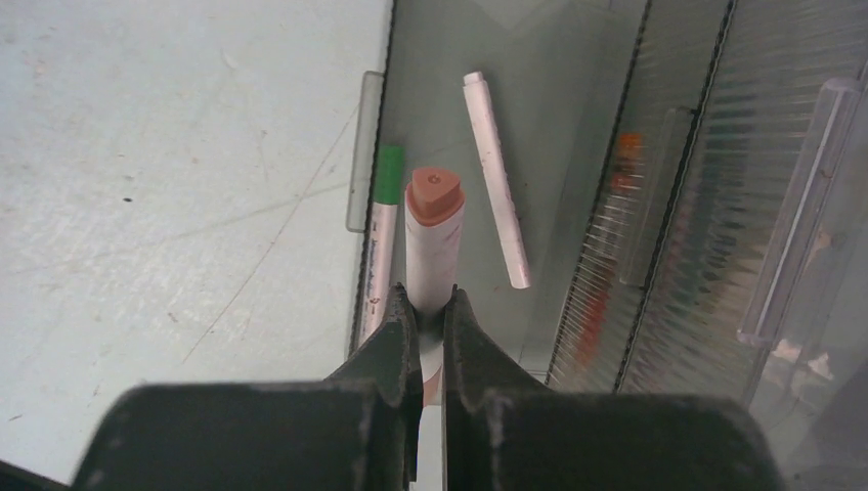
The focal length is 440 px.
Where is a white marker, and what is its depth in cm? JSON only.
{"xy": [477, 97], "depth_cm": 23.1}
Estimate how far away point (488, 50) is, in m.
0.242
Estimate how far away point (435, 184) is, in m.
0.092
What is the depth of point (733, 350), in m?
0.123
